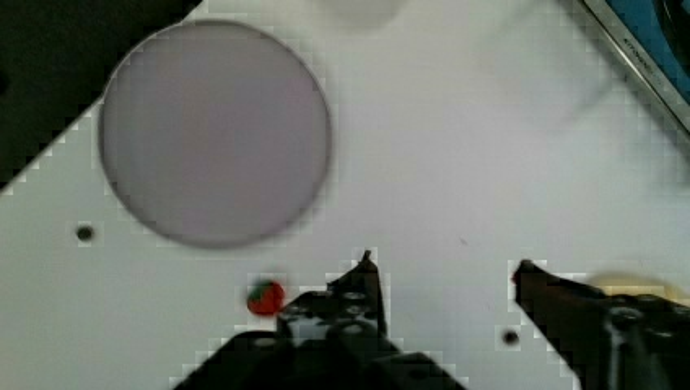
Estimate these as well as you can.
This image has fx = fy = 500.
how far away is the surface at <266, 278> from the camera in this shot
[millimetres]
Answer: 544 millimetres
Estimate the distance from the camera to the strawberry @ <267, 296>. [millimetres]
Answer: 541 millimetres
please estimate depth for the plate @ <217, 135>
[millimetres]
Answer: 531 millimetres
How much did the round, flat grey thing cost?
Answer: I can't tell its price from the photo.
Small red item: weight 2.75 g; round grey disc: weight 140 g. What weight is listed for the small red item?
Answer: Its listed weight is 2.75 g.
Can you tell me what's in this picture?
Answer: A robot gripper's dark jaws reach over a white surface with a round greyish plate, a small red strawberry with a green top, a black object in one corner and part of a blue and silver object in another.
